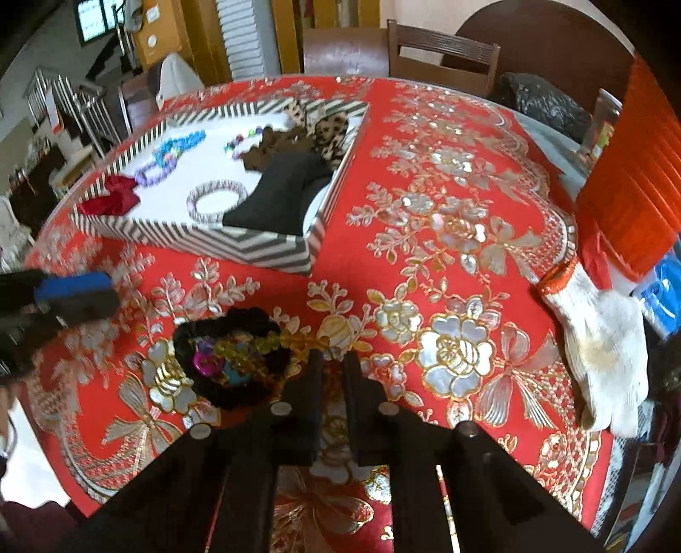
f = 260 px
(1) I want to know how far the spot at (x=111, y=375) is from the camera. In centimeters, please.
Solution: Somewhere near 13.4 cm.
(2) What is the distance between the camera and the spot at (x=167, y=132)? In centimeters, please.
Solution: Maybe 30.7 cm.
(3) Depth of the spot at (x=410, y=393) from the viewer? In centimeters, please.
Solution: Maybe 12.5 cm.
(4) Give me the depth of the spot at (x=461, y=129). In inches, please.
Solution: 11.0 in from the camera.
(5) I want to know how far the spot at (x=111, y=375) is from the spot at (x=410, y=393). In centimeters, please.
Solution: About 20.1 cm apart.
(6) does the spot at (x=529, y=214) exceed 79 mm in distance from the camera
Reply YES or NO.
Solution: YES
